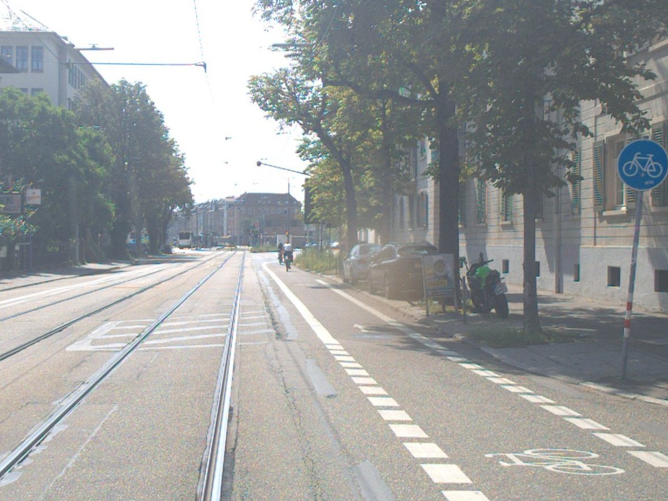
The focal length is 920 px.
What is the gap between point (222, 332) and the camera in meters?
15.7

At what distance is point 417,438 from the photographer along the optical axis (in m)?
7.48

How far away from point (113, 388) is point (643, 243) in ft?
47.6

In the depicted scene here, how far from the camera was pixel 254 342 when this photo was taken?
1410 centimetres

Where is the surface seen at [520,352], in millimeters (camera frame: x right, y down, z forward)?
(2814, 1462, 14075)

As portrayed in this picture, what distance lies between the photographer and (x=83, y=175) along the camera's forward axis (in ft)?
171

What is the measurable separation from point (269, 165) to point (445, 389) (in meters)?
48.6

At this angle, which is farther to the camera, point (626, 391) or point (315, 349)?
point (315, 349)

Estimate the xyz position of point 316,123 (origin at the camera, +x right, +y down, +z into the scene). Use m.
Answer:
(-0.71, -4.96, 37.60)

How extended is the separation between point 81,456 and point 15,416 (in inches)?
65.5

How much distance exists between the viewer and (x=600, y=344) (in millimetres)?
14196

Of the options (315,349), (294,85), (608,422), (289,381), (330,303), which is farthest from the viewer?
(294,85)

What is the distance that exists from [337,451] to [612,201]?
686 inches

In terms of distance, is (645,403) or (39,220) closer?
(645,403)

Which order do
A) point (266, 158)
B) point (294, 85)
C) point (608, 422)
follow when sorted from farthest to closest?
point (266, 158), point (294, 85), point (608, 422)

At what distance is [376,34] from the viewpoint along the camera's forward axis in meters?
18.5

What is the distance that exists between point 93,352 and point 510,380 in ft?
18.5

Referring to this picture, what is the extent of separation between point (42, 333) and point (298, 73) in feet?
75.6

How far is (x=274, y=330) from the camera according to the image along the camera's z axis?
53.2 feet

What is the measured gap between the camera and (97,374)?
423 inches

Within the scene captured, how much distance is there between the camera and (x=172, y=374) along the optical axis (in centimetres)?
1077

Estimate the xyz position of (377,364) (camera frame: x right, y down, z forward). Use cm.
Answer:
(56, 143, 1210)

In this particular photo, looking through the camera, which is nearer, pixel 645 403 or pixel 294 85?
pixel 645 403
